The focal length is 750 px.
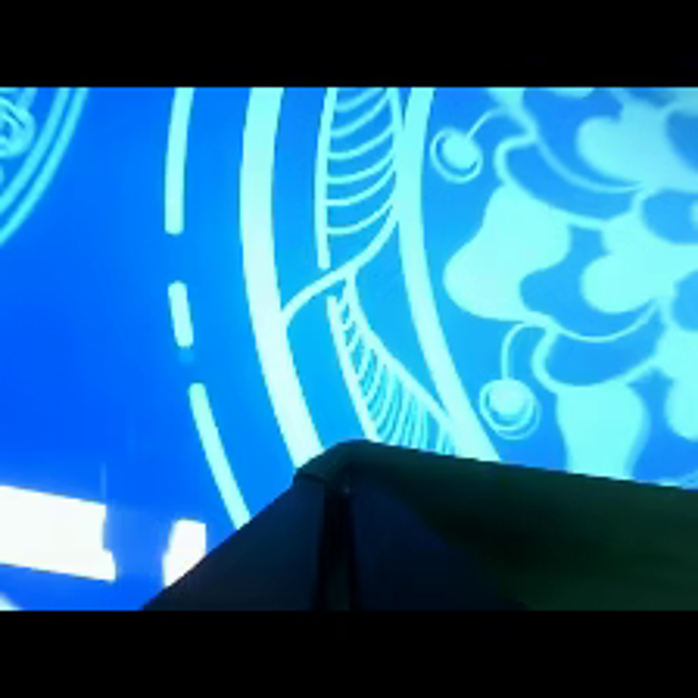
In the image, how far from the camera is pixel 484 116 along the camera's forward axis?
1.608 feet

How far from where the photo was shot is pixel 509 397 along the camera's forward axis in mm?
482

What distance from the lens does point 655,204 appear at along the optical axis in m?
0.52

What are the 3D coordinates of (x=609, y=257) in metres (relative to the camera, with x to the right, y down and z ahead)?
(0.191, -0.070, 0.505)

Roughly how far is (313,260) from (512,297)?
0.439 feet

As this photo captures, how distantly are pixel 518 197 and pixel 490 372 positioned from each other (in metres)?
0.12

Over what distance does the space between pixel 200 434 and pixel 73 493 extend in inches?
3.07

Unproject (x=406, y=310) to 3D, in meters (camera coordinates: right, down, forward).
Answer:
(0.051, -0.032, 0.472)

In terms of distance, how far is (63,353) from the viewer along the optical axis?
0.42 m

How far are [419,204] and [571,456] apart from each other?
0.628 feet

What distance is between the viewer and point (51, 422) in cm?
42.1

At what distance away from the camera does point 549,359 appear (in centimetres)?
49.1

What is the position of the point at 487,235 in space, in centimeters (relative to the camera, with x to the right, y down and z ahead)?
(10.5, -8.2, 48.7)

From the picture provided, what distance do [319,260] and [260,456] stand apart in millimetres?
125

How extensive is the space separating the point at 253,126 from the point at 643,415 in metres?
0.32

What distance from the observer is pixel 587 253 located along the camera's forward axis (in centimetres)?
50.2

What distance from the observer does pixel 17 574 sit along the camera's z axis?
0.41m

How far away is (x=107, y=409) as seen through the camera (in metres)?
0.43
